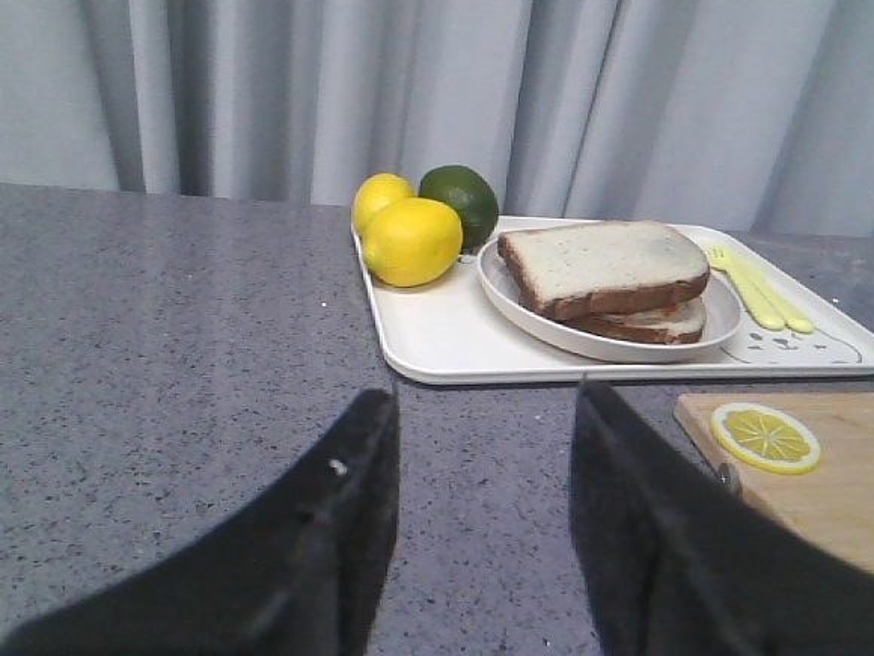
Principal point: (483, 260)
Prompt: What are the coordinates, in millimeters, of the lemon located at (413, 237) in a camera-centered frame with axes x right, y down, z forward?
Response: -50, -16, 522

Prompt: Give three numbers, x, y, z, in millimeters: the position of the lime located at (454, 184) relative to the camera, with axes x right, y down, z forward.
Response: -24, -63, 610

